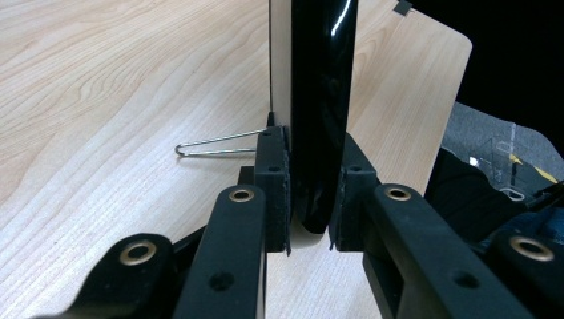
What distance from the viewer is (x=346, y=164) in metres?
0.087

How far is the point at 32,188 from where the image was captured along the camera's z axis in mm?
182

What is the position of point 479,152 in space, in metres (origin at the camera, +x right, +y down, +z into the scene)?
(0.889, -0.031, 1.278)

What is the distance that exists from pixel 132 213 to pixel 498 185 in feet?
4.647

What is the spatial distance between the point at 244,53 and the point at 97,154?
0.170m

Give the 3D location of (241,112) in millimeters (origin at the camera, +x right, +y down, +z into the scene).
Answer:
(-35, -41, 254)

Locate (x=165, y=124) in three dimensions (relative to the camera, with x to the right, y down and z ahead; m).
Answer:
(-0.092, -0.028, 0.230)

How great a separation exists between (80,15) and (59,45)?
0.049 m

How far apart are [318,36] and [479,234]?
0.321 m

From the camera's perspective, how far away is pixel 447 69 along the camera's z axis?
0.369m

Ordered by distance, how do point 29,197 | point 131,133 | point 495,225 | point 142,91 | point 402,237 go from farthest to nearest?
point 495,225
point 142,91
point 131,133
point 29,197
point 402,237

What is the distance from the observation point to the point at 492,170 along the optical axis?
1230 mm

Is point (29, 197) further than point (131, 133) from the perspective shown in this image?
No

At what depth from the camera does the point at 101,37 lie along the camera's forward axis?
26.9cm

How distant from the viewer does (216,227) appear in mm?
65

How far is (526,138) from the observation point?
138.9cm

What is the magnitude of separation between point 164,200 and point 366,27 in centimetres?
34.0

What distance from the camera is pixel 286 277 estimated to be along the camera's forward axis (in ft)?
0.605

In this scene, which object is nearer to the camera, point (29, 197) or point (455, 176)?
point (29, 197)

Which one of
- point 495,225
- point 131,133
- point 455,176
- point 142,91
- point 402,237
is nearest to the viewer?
point 402,237

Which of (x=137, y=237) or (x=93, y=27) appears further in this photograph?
(x=93, y=27)

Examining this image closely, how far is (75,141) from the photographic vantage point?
0.675ft

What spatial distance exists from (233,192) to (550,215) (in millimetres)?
314
